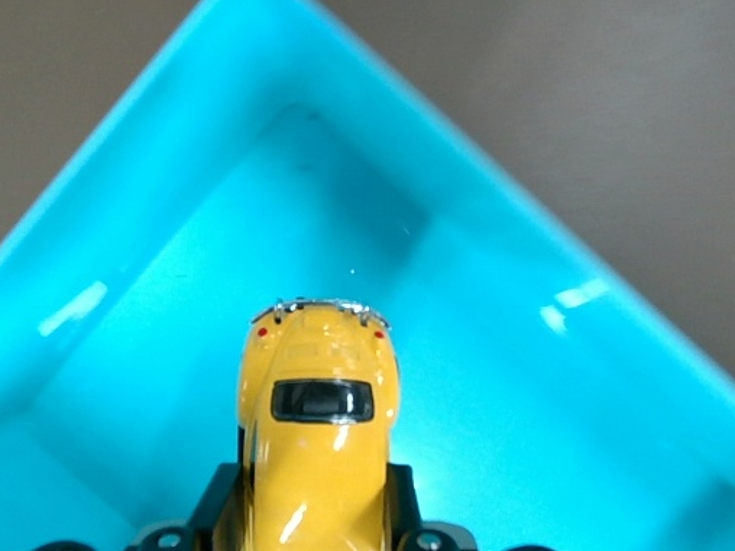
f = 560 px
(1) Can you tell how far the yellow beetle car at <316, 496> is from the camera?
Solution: 5.6 inches
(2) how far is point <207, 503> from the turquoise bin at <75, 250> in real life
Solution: 5.5 inches
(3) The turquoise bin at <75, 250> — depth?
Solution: 8.9 inches
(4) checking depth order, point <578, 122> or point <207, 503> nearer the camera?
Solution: point <207, 503>
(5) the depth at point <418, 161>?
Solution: 8.7 inches
